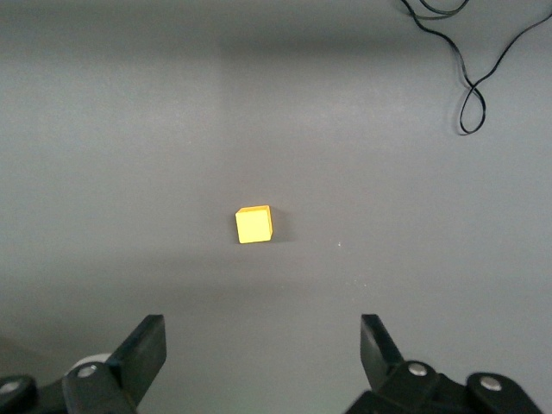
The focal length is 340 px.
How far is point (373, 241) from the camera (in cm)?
57.7
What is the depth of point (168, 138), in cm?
56.5
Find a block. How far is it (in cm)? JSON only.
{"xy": [254, 220], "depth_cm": 52.6}
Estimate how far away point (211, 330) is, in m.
0.617
